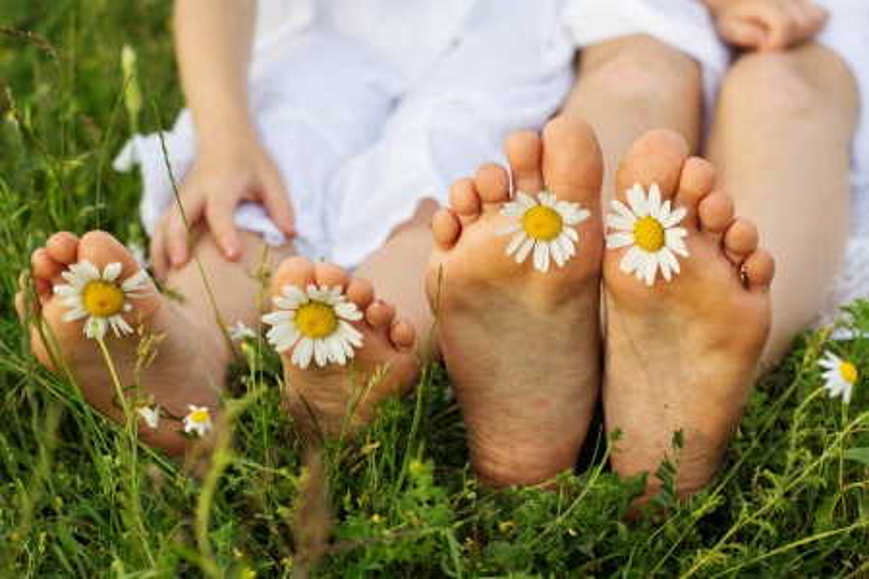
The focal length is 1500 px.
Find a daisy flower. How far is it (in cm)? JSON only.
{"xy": [313, 325], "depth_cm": 74.5}
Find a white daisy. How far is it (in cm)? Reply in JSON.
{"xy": [647, 234], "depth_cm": 73.7}
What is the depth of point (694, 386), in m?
0.78
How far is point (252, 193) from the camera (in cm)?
97.5
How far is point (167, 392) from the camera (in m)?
0.80
